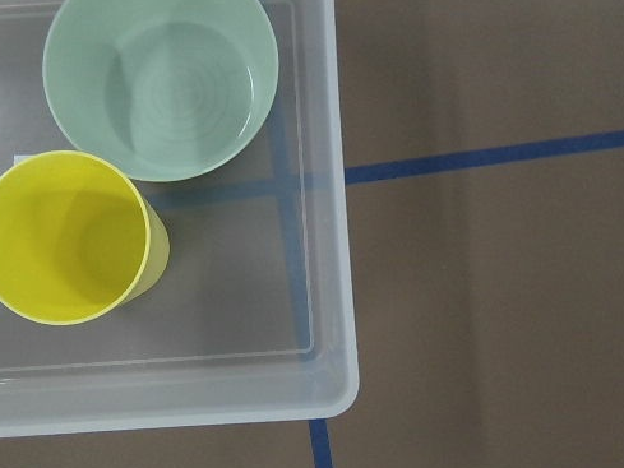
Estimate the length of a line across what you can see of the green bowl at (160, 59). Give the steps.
Physical span ≈ 12.3 cm
Opposite edges: (44, 67), (277, 67)
Span in the image = 277 - 44 = 233 px
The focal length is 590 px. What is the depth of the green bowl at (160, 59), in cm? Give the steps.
Distance = focal length · physical span / span in the image = 590 · 12.3 / 233 = 31.1 cm
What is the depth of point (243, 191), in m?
0.342
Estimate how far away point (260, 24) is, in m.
0.319
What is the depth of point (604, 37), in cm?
34.9
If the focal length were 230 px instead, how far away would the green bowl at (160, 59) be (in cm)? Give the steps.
Distance = focal length · physical span / span in the image = 230 · 12.3 / 233 = 12.1 cm
